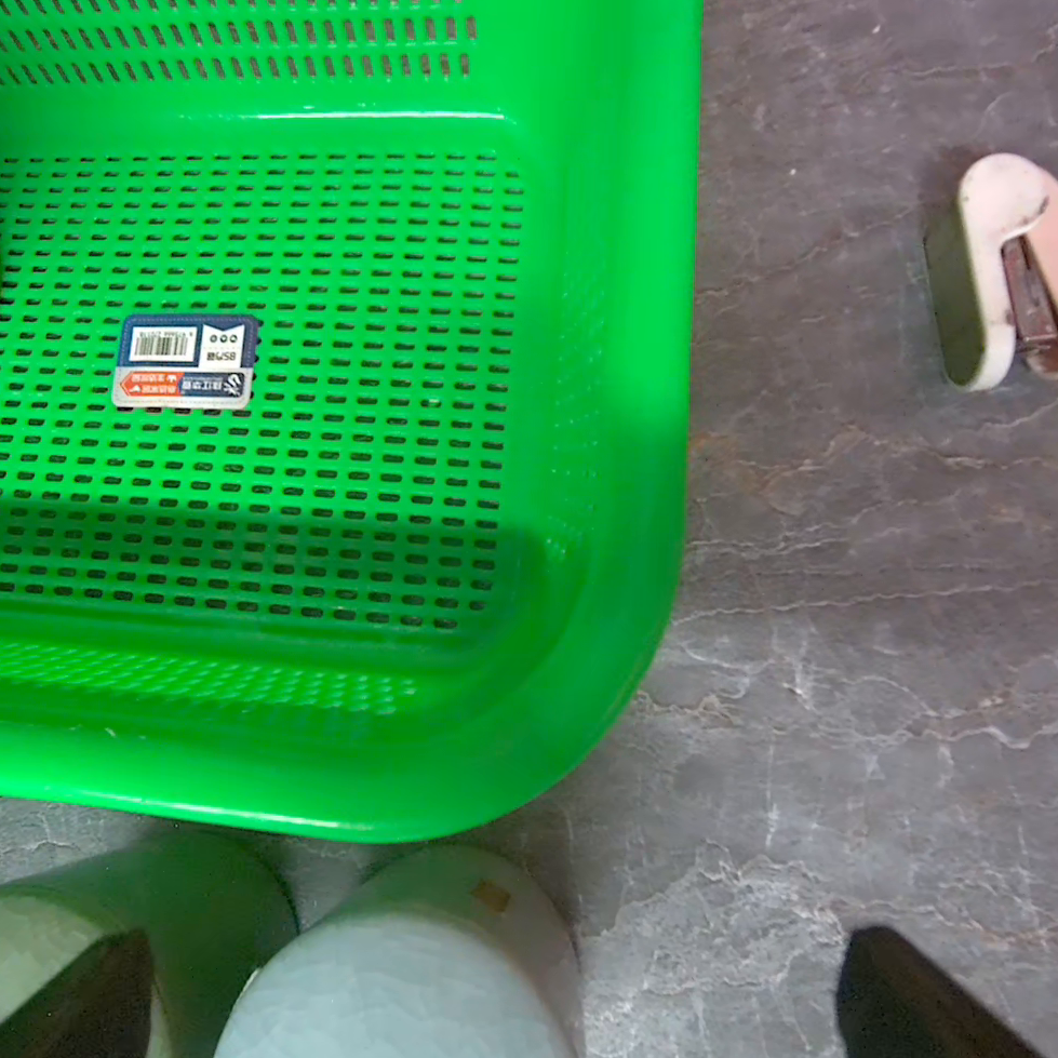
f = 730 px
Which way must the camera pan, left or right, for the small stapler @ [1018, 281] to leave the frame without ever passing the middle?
Left.

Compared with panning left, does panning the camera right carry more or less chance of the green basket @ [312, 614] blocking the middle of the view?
Less.

